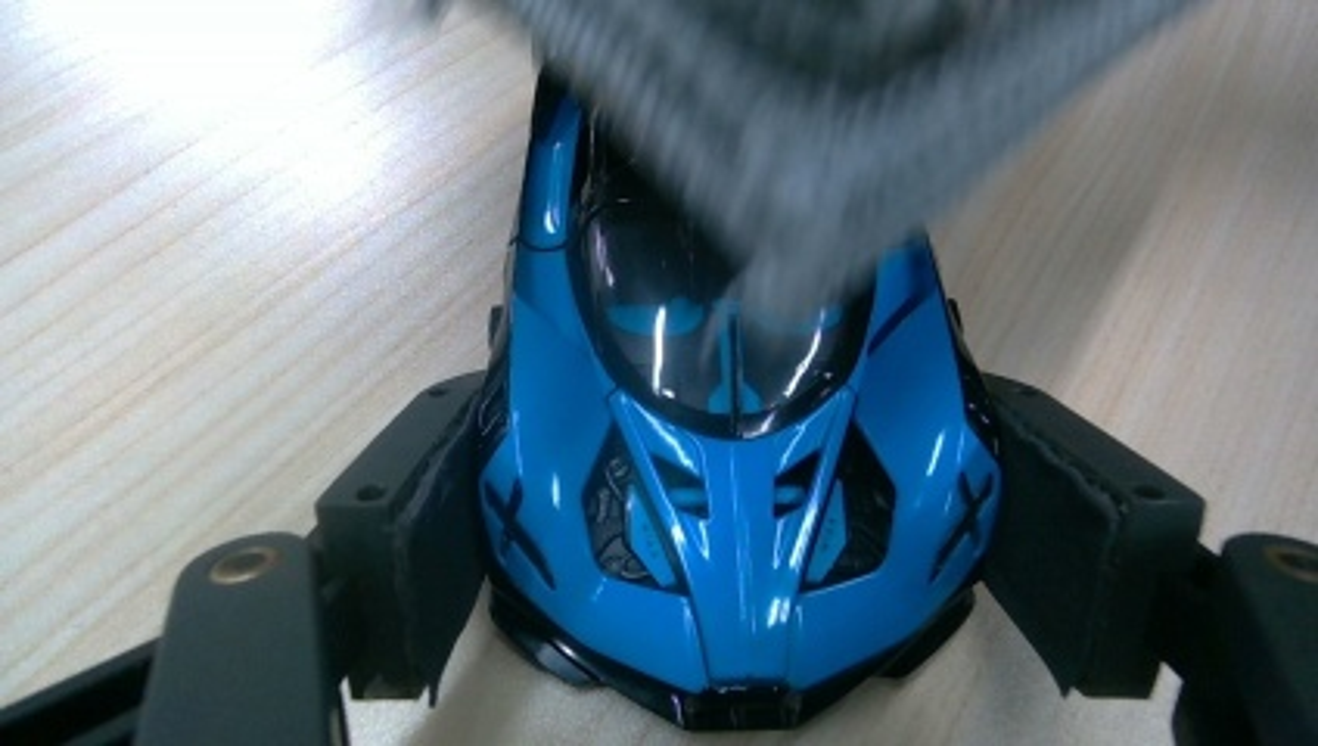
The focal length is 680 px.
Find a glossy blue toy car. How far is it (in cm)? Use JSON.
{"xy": [744, 477], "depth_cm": 7.6}
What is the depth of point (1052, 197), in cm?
14.0
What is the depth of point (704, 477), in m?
0.08
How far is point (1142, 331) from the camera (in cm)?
12.3
